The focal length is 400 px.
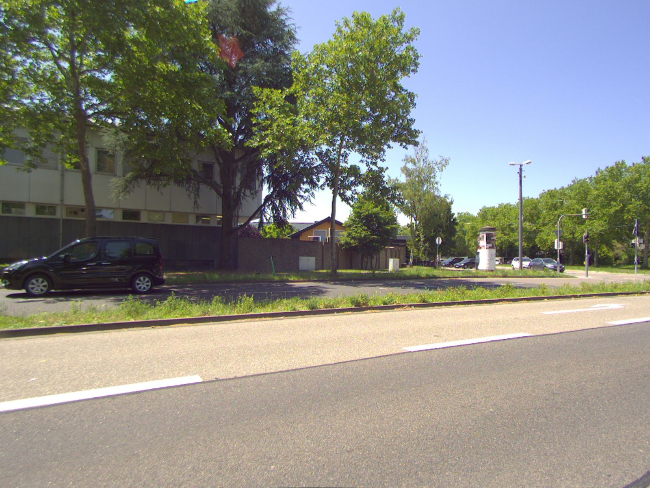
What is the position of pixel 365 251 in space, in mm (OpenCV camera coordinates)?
(3591, 612, 35372)

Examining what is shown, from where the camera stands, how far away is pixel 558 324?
325 inches

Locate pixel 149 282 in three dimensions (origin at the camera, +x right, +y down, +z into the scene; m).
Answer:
(-5.64, 1.17, 12.74)

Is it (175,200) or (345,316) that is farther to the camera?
(175,200)

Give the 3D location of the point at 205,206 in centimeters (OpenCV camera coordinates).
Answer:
(-812, -245, 2705)

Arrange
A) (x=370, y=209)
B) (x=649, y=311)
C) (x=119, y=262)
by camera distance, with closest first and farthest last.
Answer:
(x=649, y=311)
(x=119, y=262)
(x=370, y=209)

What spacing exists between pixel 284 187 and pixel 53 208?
14.0m

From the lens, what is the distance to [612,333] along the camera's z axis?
24.2ft

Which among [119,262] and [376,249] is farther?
[376,249]

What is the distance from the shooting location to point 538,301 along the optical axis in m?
12.1

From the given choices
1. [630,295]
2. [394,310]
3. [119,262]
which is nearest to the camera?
[394,310]

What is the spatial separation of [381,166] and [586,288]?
10.3m

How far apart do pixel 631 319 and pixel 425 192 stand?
121ft

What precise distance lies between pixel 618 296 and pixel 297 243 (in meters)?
22.4

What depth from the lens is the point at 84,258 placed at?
11.8 m

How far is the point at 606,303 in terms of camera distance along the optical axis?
11.9m

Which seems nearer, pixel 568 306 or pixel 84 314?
pixel 84 314

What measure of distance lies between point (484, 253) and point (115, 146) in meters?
31.9

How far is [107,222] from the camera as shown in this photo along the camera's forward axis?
24.5 metres

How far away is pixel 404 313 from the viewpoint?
910 centimetres

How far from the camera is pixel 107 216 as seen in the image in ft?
80.6

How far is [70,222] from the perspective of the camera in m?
23.5

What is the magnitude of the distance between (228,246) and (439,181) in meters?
27.8
